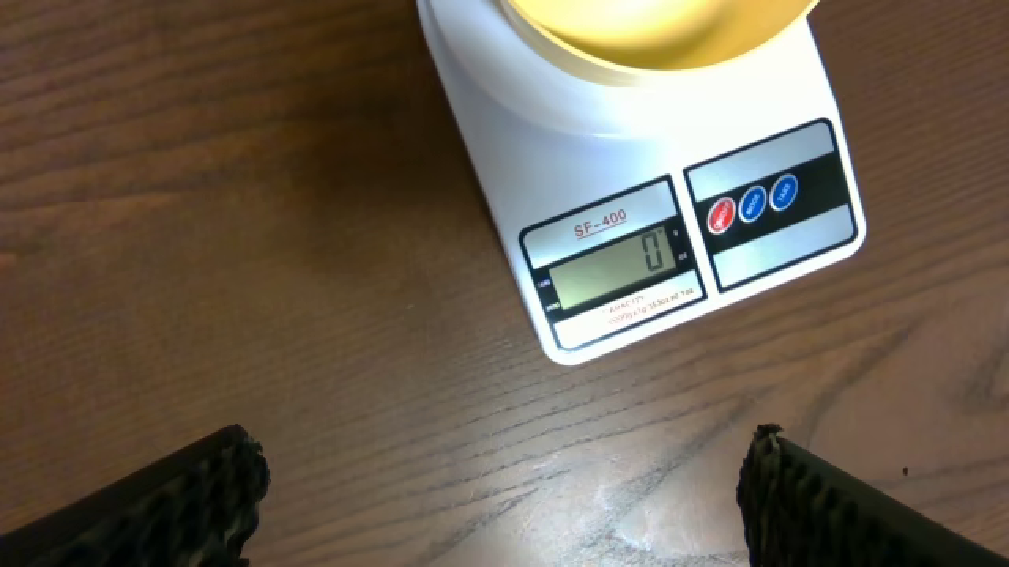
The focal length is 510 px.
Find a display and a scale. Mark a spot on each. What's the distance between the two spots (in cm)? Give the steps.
Display: pixel (636, 259), depth ≈ 21.2 cm
Scale: pixel (670, 191), depth ≈ 21.0 cm
Gap across the image ≈ 3.1 cm
Depth gap = 21.2 - 21.0 = 0.2 cm
Straight-line distance = √(gap across the image² + depth gap²) = √(3.1² + 0.2²) = 3.1 cm
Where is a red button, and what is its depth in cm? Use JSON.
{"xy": [722, 210], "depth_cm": 21.3}
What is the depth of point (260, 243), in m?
0.222
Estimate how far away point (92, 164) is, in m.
0.217
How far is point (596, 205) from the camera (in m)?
0.208
